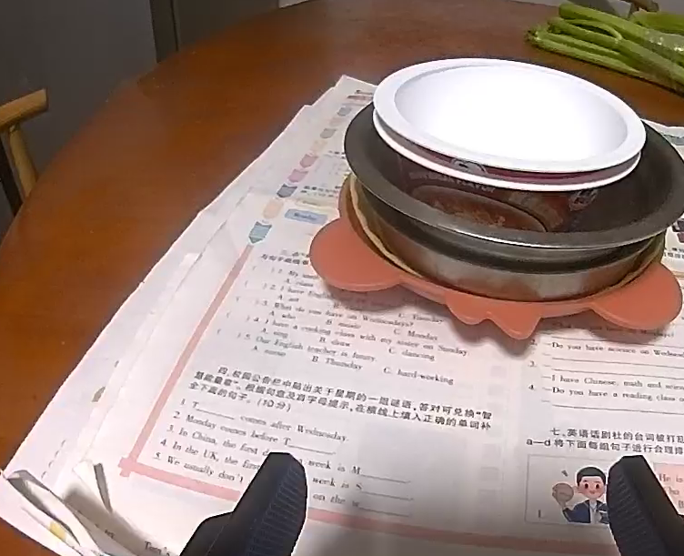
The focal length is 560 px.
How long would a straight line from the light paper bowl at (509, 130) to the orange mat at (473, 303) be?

83 millimeters

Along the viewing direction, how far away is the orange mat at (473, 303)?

205 millimeters

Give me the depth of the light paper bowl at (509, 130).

232 millimeters

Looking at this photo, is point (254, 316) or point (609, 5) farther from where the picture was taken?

point (609, 5)

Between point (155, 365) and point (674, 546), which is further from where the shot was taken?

point (155, 365)

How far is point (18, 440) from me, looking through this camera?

201 millimeters

